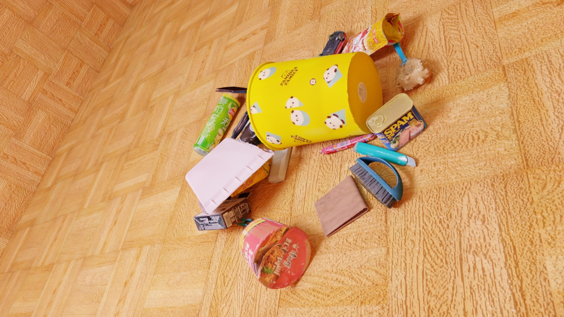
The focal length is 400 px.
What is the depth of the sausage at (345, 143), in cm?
96.3
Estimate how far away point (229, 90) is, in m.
1.379
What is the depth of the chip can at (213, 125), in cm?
135.4
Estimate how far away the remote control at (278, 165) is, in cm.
108.8
